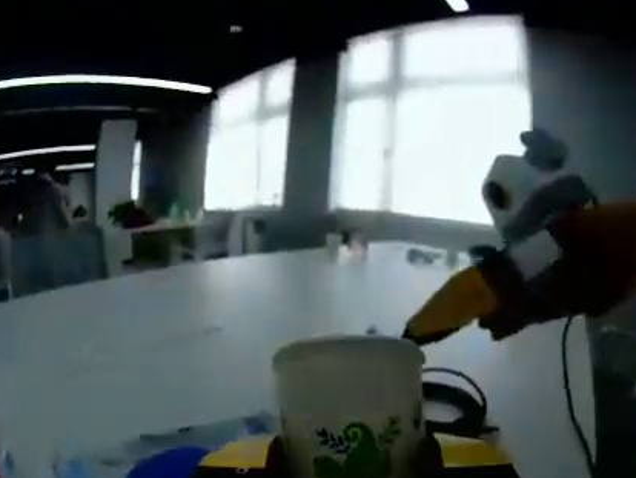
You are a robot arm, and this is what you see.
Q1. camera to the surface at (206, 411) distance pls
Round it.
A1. 30 cm

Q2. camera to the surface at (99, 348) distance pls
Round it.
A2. 42 cm

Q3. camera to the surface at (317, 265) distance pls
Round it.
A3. 114 cm

